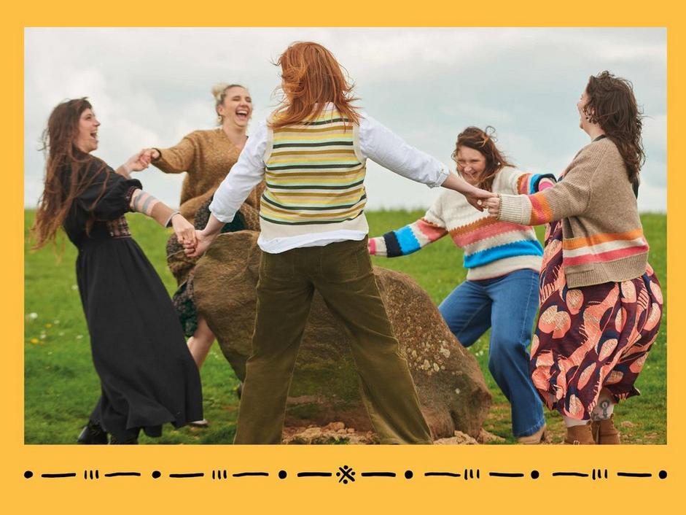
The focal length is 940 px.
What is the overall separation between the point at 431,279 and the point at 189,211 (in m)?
5.32

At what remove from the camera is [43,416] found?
8111 mm

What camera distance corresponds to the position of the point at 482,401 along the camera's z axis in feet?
22.2

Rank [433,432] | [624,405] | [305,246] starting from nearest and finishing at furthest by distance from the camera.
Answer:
1. [305,246]
2. [433,432]
3. [624,405]

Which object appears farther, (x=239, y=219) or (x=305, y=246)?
(x=239, y=219)

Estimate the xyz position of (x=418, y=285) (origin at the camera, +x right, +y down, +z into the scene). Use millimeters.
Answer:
(545, 202, 6776)

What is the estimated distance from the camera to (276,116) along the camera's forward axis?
5.50 metres

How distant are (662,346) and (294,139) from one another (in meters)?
6.00

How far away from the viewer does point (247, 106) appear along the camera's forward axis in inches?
300

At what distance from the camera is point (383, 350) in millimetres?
5735

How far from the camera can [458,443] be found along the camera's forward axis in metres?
6.51

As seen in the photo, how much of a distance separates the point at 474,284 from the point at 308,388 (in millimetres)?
1440

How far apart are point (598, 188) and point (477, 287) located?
1483mm

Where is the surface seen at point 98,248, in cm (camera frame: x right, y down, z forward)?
(-166, -6, 638)

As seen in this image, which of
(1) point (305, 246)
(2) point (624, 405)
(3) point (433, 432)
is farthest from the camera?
(2) point (624, 405)

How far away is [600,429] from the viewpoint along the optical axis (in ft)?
20.7

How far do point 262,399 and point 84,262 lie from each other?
1616 millimetres

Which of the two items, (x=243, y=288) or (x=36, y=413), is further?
(x=36, y=413)

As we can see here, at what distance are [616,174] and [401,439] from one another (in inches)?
82.2

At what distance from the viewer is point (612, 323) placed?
5785 mm

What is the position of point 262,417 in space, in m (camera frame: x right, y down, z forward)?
(-0.51, 1.00, 5.92)

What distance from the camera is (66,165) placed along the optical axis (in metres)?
6.31

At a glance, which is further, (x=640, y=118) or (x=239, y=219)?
(x=239, y=219)
